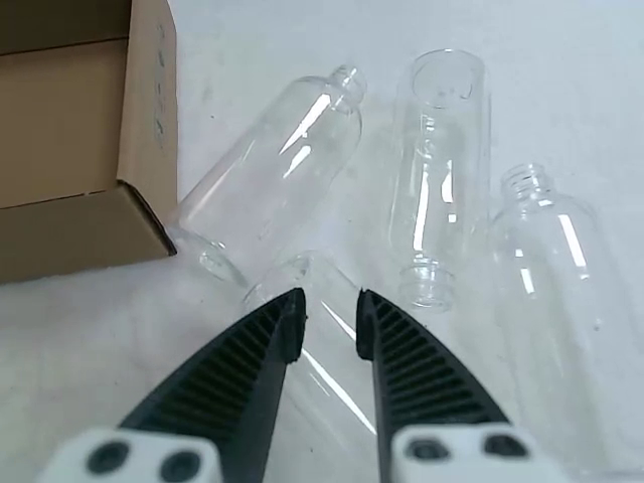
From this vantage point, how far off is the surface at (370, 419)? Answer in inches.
6.7 inches

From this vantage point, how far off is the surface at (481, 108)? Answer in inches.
9.9 inches

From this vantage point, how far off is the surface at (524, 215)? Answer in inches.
8.5 inches

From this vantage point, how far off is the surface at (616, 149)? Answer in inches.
9.4 inches

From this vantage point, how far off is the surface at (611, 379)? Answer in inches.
7.0 inches

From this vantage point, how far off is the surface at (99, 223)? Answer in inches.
6.6 inches

